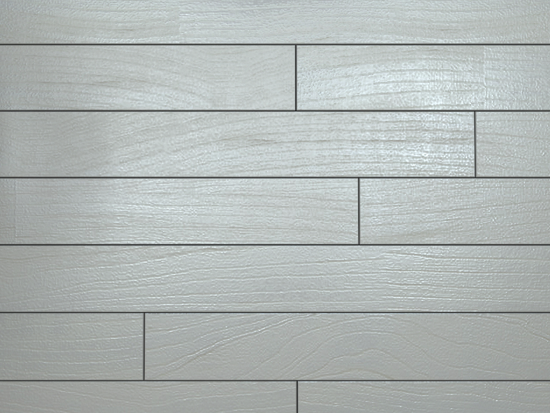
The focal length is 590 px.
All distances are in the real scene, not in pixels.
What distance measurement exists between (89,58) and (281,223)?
497mm

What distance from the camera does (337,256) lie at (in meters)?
1.15

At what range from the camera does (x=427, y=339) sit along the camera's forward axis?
1158 mm

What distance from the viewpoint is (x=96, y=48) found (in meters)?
1.14

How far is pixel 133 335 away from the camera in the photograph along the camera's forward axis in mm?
1149

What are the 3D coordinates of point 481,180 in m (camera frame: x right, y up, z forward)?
(0.40, 0.05, 1.15)

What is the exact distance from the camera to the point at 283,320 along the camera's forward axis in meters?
1.15

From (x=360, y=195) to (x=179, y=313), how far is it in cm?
42

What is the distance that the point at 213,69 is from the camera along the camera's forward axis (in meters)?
1.14

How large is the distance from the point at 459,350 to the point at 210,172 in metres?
0.59

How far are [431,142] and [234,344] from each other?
55cm

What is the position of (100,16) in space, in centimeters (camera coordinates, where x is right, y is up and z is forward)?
(-34, 37, 113)

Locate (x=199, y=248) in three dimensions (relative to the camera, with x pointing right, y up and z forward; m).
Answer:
(-0.15, -0.08, 1.15)

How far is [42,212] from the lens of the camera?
1141 millimetres

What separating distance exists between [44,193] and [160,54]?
36 centimetres

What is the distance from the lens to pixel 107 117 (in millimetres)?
1138

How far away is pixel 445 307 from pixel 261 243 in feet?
1.24

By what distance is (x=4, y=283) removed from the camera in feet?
3.75
